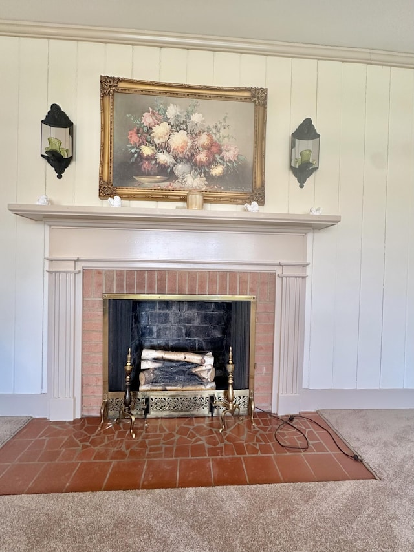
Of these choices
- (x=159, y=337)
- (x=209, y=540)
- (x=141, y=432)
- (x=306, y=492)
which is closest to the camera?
(x=209, y=540)

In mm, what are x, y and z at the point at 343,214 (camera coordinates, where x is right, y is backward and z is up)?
(1041, -2012, 465)

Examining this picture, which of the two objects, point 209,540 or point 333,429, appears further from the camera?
point 333,429

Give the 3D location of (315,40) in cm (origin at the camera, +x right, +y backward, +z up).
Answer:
(77, -187, 167)

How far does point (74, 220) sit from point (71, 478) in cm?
146

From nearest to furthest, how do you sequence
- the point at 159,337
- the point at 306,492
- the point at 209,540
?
the point at 209,540
the point at 306,492
the point at 159,337

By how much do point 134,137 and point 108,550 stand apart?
7.18 feet

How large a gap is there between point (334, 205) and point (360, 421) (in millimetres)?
1572

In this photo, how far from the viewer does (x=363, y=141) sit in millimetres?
2008

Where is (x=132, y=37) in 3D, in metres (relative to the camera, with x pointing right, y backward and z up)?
(-0.50, -1.80, 1.62)

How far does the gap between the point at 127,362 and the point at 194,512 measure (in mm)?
912

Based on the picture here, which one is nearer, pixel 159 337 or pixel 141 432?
pixel 141 432

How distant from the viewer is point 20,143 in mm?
1825

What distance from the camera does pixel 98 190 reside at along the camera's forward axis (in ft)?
6.10

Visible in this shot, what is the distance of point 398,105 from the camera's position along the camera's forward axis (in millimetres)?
2029

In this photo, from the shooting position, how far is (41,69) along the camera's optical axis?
1818 millimetres

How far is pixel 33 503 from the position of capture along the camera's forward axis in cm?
119

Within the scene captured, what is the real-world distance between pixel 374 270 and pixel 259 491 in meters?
1.69

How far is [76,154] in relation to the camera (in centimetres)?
185

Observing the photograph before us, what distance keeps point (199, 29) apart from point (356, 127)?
1320mm

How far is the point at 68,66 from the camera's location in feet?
5.99

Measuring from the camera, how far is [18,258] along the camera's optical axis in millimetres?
1861

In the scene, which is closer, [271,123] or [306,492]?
[306,492]
